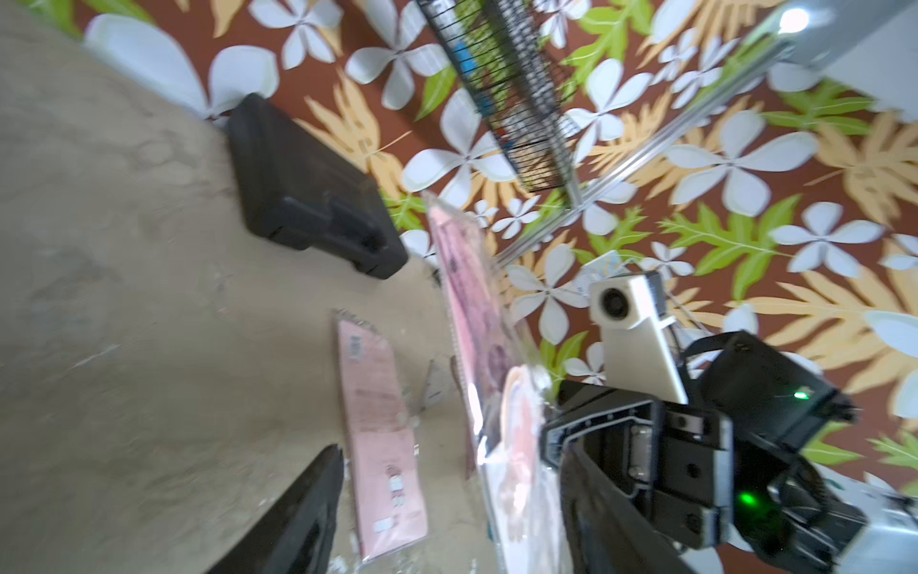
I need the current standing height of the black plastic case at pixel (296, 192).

6.6 cm.

